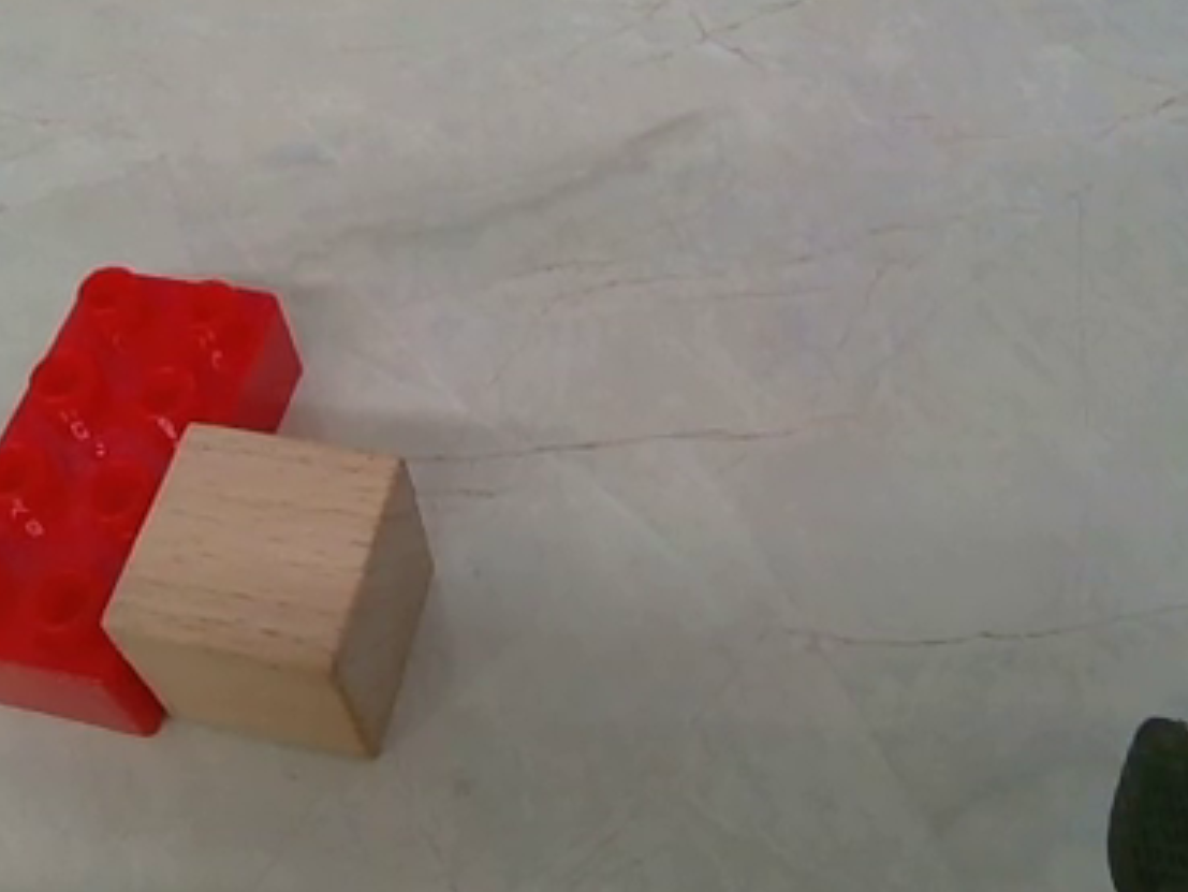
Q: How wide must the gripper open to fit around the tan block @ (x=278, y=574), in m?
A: 0.038 m, roughly.
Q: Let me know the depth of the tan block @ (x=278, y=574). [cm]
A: Approximately 14.9 cm.
